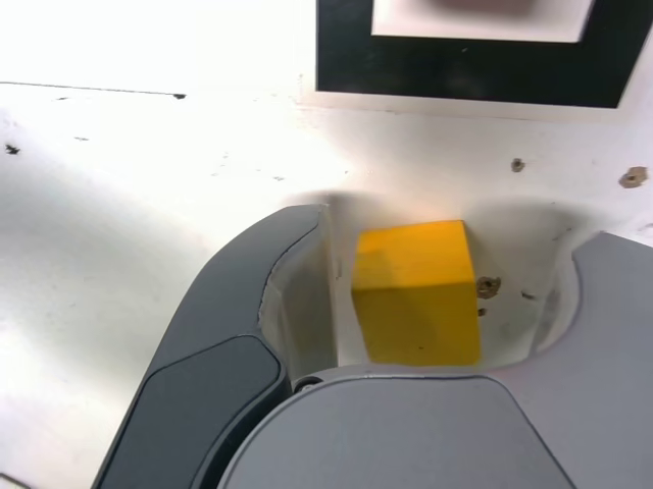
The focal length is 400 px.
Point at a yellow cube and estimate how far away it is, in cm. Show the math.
Position in the image: (413, 270)
Edge pixels: (354, 302), (474, 291)
Size in the image = √((474 − 354)² + (302 − 291)²) = 121 px
True size ≈ 3.8 cm
Depth = focal length × true size / size in the image = 400 × 3.8 / 121 = 12.6 cm
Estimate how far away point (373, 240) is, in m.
0.156
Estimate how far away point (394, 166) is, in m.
0.149
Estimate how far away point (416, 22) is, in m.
0.123
